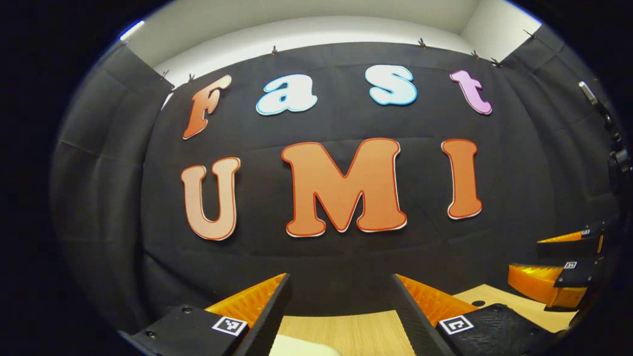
Query: In this picture, how far from the camera is the spot at <388, 260>?
Result: about 580 millimeters
Query: In this picture, how far from the camera is the spot at <408, 63>?
Result: about 672 millimeters
Query: In this picture, how far from the camera is the spot at <407, 89>?
Result: about 648 millimeters
Query: In this picture, how far from the camera is the spot at <276, 259>?
Result: about 619 millimeters
Query: In this picture, how far from the camera is the spot at <230, 171>?
Result: about 673 millimeters
Query: In this picture, how far from the camera is the spot at <186, 143>?
Result: about 745 millimeters
